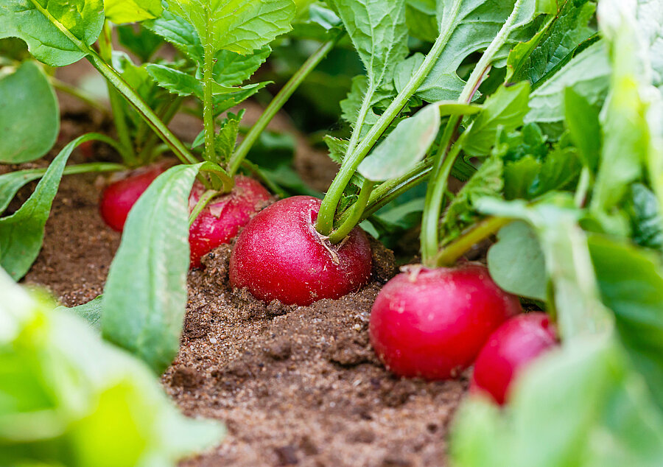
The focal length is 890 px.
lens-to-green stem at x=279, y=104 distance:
24.7 cm
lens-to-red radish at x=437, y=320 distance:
17.5 cm
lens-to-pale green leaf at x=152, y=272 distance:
17.4 cm
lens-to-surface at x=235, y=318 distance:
21.2 cm
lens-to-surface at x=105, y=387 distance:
13.9 cm
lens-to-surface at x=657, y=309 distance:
15.3 cm
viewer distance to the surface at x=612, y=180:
15.9 cm
